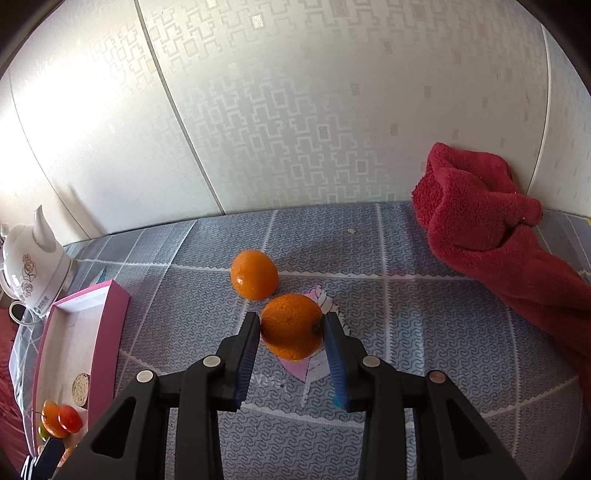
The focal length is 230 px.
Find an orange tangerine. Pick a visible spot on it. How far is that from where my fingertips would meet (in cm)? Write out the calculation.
Where the fingertips would meet: pixel (292, 320), depth ≈ 12.9 cm
Orange tangerine: pixel (291, 325), depth ≈ 11.3 cm
Forward = object depth - fingertip depth = 11.3 - 12.9 = -1.6 cm
Right of the fingertips ≈ -0.1 cm
Down from the fingertips ≈ -0.2 cm
Straight-line distance = √(forward² + right² + down²) = √((-1.6)² + (-0.1)² + (-0.2)²) = 1.6 cm
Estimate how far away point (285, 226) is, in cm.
22.0
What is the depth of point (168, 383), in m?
0.07
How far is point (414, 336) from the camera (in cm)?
12.5
